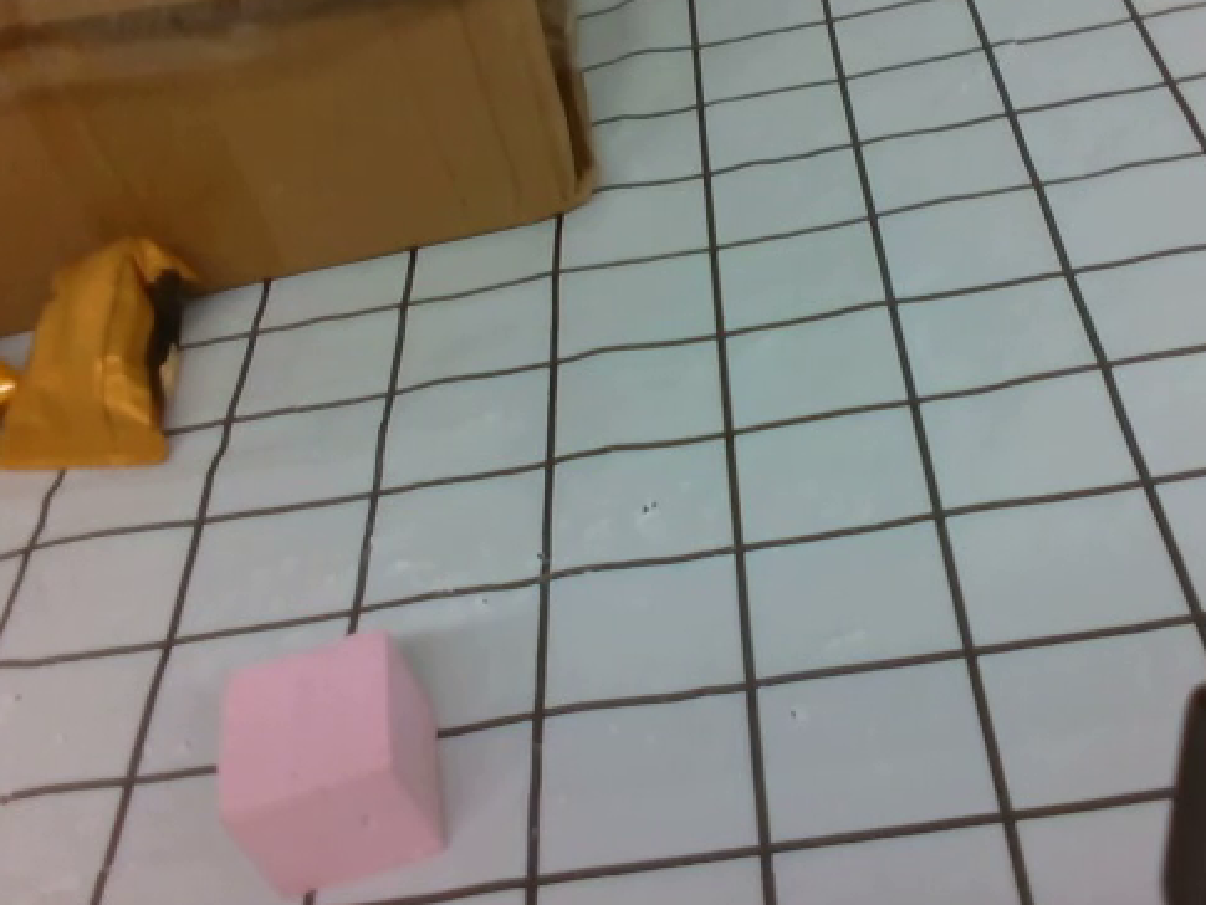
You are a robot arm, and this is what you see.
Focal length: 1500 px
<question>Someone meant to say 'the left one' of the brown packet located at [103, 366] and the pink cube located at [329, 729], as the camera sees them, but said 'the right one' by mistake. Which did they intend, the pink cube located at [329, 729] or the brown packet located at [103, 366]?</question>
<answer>the brown packet</answer>
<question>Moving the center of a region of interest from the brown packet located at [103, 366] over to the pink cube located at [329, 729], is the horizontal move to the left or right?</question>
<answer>right</answer>
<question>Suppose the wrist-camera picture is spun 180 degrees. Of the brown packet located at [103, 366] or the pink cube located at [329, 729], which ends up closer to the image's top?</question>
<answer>the pink cube</answer>
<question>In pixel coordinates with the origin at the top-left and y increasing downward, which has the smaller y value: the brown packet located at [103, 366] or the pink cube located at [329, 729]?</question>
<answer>the brown packet</answer>
